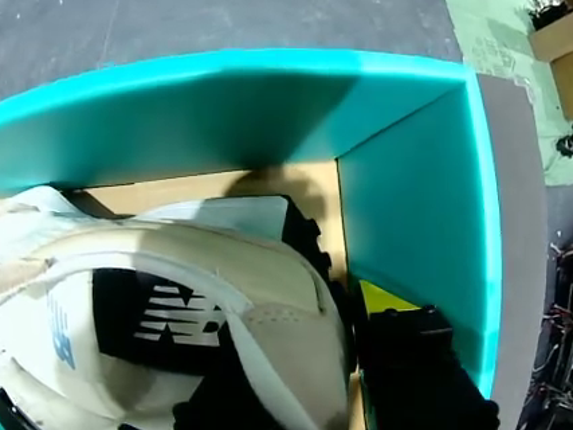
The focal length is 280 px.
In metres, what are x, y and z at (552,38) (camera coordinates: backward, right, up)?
(-0.950, 1.689, 1.115)

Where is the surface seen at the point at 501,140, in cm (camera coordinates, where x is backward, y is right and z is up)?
(-23.2, 22.6, 7.5)

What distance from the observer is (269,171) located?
7.56 inches

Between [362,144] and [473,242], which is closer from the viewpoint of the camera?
[473,242]

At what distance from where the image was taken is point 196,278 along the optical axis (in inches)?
3.00

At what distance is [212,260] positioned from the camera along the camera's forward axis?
0.079m

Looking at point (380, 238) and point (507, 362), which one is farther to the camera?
point (507, 362)

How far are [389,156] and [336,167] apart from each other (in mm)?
77

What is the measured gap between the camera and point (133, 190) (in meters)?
0.180

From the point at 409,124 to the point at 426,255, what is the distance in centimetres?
5.3

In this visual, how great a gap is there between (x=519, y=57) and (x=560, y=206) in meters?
1.008

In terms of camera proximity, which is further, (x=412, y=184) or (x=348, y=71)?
(x=412, y=184)

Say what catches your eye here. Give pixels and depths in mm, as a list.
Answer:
- box wall (416,207): 106 mm

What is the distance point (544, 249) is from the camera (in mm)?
251

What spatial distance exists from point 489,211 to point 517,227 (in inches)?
10.20

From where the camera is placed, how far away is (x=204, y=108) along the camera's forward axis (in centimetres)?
7.6

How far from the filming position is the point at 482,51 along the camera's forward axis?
106.6 cm

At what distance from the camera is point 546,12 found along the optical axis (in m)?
0.981
